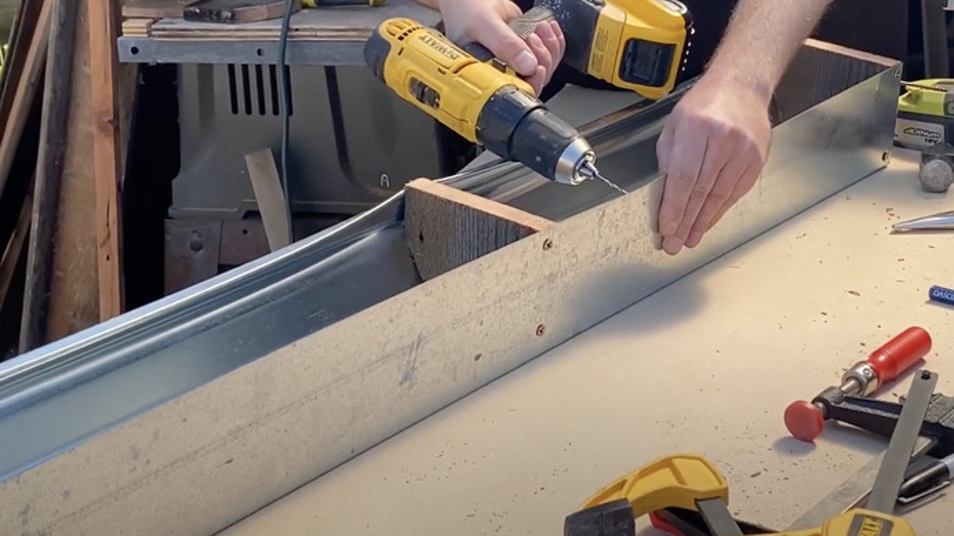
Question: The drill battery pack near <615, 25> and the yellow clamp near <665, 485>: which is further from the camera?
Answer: drill battery pack

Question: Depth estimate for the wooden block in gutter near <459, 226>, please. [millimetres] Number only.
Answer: 1106

